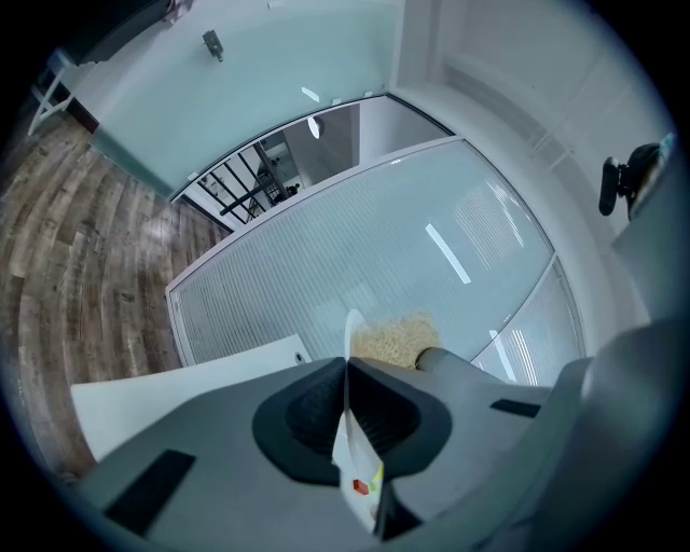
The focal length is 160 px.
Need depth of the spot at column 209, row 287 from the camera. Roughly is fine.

28 in

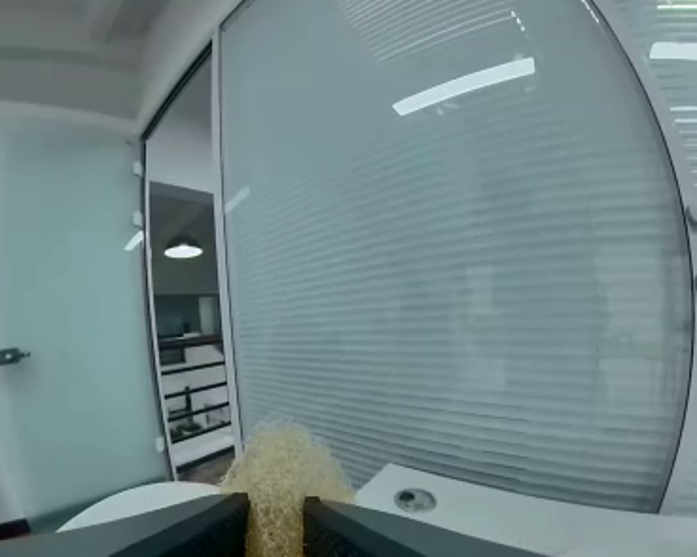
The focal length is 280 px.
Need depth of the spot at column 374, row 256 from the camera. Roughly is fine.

24 in

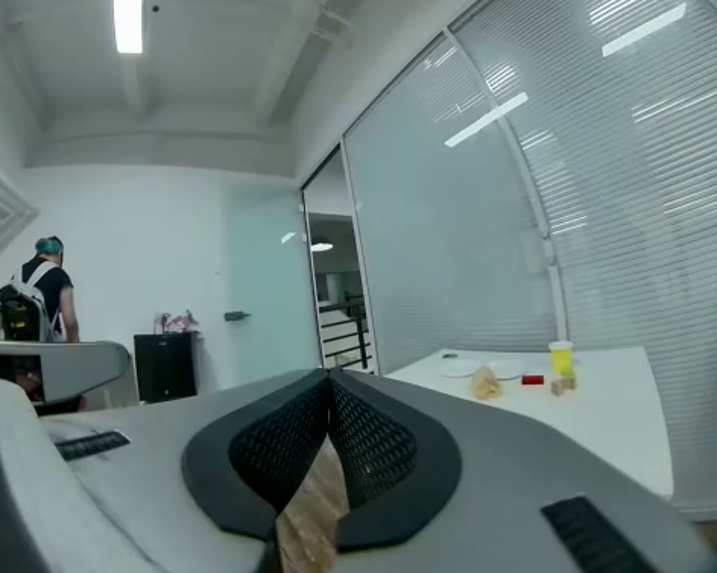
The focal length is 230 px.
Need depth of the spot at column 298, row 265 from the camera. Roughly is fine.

90 in

